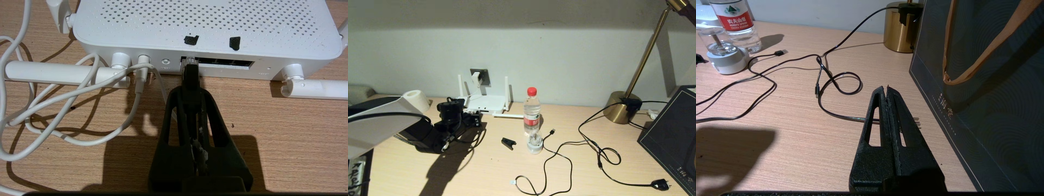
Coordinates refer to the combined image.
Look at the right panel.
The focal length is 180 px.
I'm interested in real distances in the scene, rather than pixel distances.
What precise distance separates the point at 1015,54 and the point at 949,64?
0.095 meters

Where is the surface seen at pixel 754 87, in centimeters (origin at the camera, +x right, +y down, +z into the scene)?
(-24.0, -2.2, 36.1)

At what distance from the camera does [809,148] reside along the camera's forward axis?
0.862ft

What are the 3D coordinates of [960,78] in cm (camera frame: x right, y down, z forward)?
(10.2, -2.3, 19.6)

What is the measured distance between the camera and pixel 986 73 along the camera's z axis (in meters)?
0.193

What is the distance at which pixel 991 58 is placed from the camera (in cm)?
18.5

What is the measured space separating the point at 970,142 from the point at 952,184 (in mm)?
61

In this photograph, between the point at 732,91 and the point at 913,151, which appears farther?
the point at 732,91

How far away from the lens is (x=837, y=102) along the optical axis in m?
0.336

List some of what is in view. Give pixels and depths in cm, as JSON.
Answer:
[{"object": "dark bag", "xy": [981, 81], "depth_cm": 20.2}]

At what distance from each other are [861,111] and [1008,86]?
21.8 centimetres

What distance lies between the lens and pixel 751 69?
0.403 meters

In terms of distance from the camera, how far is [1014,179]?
0.575ft

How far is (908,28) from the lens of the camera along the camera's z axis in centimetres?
45.4

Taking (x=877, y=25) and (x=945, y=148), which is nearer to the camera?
(x=945, y=148)

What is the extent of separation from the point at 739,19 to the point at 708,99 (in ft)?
0.639

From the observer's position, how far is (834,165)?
0.805 ft
